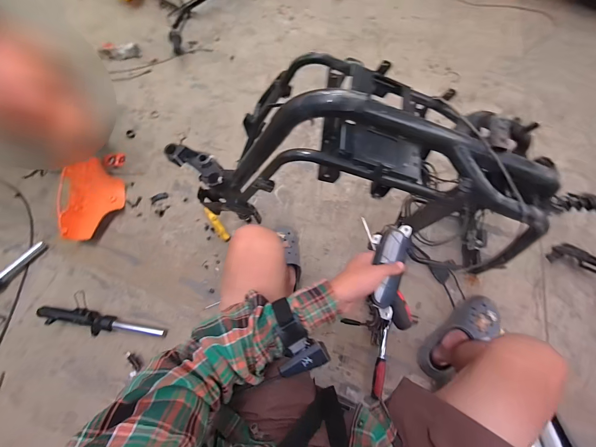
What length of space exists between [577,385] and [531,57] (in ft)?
4.308

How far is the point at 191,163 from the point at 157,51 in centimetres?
94.2

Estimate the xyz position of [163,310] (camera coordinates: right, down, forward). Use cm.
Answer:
(-39.9, 25.9, 83.8)

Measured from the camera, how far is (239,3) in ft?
4.441

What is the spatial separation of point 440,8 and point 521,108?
63.8 cm

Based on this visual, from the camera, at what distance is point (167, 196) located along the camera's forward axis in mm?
968

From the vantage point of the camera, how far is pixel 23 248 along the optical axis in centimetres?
84.1

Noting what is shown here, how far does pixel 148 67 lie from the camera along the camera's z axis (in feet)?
3.768

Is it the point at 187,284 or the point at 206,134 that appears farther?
the point at 206,134

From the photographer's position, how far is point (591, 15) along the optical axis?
1419 millimetres

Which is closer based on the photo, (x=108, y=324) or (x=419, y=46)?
(x=108, y=324)

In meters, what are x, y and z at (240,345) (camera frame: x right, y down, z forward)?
(-0.073, 0.156, 0.359)

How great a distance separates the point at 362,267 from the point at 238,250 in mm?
193

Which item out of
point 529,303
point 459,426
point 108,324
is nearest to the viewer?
point 459,426

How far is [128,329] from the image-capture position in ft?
2.616

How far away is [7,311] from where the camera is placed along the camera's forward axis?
78.6 centimetres

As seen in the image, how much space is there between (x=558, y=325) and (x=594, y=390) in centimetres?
18.4

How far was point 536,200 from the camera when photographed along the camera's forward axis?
1.775 ft

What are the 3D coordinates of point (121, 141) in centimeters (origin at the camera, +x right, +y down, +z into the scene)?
(-64.8, -30.2, 103.3)

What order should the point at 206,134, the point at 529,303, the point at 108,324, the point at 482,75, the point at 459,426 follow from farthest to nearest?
the point at 482,75
the point at 206,134
the point at 529,303
the point at 108,324
the point at 459,426

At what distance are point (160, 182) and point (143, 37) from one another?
810 mm

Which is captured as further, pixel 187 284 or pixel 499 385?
pixel 187 284

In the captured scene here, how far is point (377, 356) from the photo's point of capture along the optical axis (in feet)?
2.614
